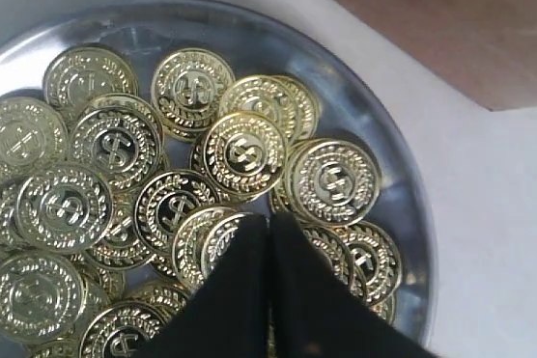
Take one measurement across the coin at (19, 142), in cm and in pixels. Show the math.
True span ≈ 2.9 cm
Opposite edges: (1, 99), (32, 171)
Apparent span = √((32 - 1)² + (171 - 99)²) = 78 px
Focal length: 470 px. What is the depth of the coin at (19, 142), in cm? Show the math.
Distance = focal length × true span / apparent span = 470 × 2.9 / 78 = 17.5 cm
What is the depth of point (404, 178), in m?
0.19
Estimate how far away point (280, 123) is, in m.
0.19
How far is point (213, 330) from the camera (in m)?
0.07
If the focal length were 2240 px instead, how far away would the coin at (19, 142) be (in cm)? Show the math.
Distance = focal length × true span / apparent span = 2240 × 2.9 / 78 = 83.3 cm
